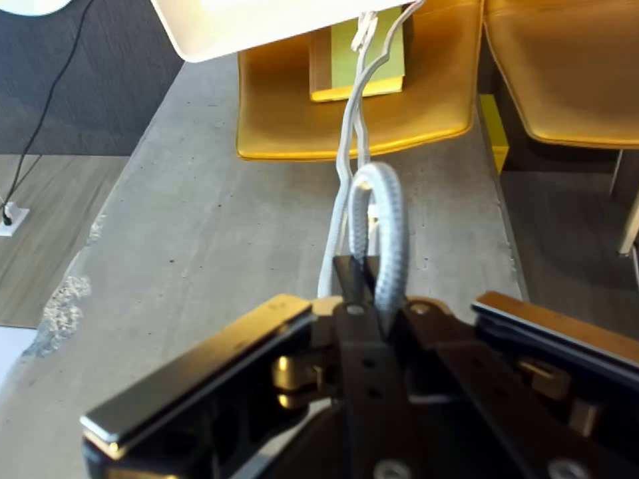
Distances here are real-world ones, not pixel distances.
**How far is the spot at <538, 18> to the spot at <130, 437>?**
88.9 cm

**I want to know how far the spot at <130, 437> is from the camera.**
8.2 cm

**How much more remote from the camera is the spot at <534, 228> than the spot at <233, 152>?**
66.4 cm

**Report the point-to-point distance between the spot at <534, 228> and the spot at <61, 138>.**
180.1 cm

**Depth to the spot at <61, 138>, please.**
189.8 cm

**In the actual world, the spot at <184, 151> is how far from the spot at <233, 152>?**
10.9 cm

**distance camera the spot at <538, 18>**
79.4 cm

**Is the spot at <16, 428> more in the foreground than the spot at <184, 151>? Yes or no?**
yes

